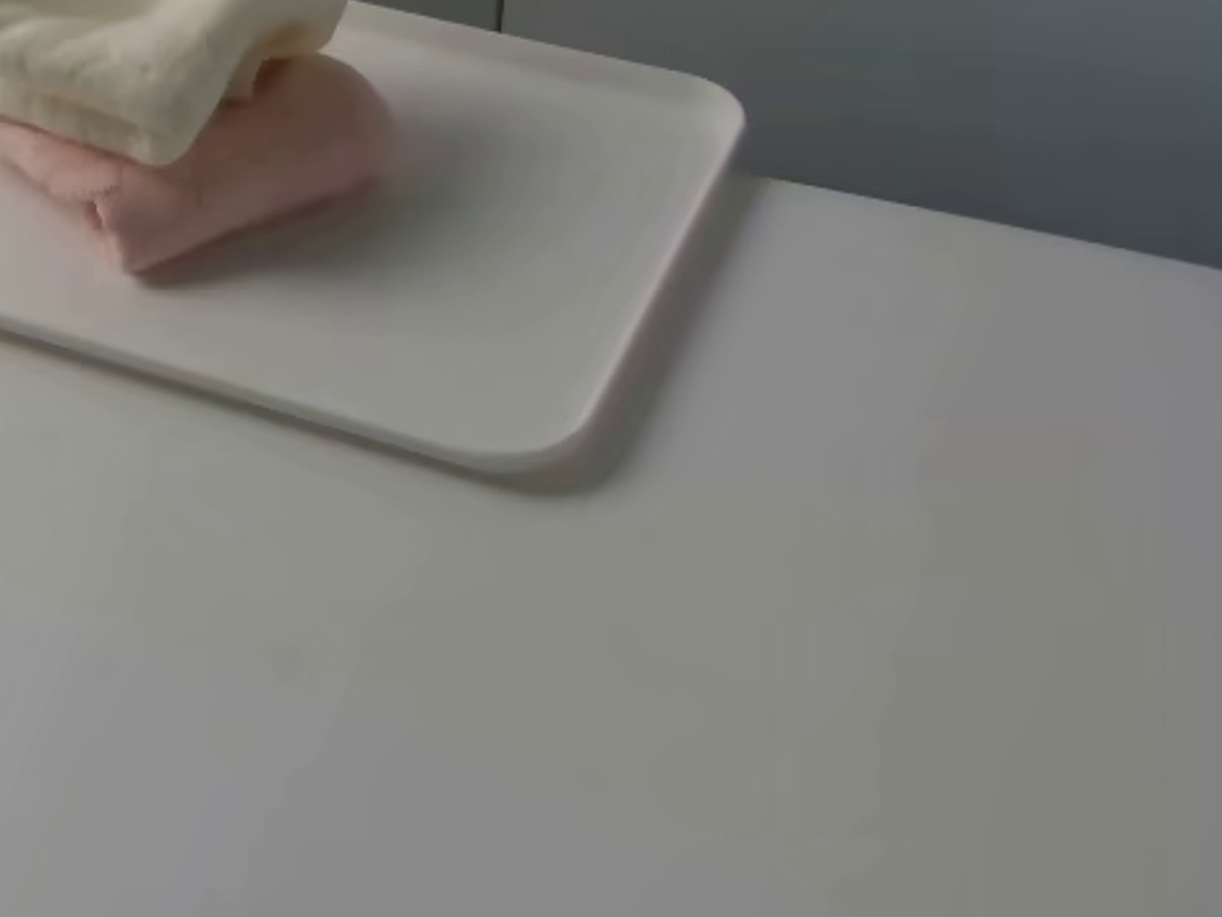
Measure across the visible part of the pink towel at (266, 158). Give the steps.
Actual span ≈ 13.6 cm
Endpoints: (46, 189), (391, 142)
Span in the image = sqrt((391 - 46)^2 + (189 - 142)^2) = 348 px
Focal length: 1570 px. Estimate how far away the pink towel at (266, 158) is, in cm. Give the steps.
Distance = focal length * actual span / span in the image = 1570 * 13.6 / 348 = 61.4 cm
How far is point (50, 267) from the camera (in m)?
0.600
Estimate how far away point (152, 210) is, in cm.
58.0
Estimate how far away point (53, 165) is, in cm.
59.0
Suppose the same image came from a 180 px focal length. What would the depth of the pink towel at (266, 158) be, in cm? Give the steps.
Distance = focal length * actual span / span in the image = 180 * 13.6 / 348 = 7.0 cm
